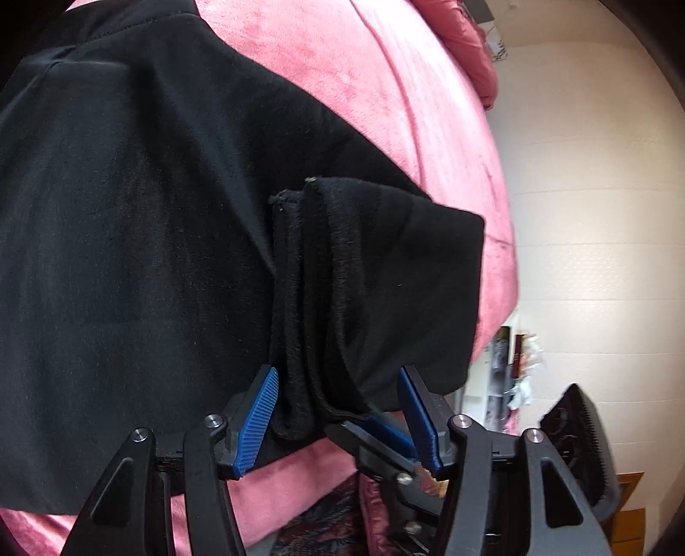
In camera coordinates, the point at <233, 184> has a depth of 98 mm.
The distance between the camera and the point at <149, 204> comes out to 75 mm.
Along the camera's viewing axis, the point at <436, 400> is 88 mm out.
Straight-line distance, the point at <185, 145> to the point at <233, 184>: 28 mm.
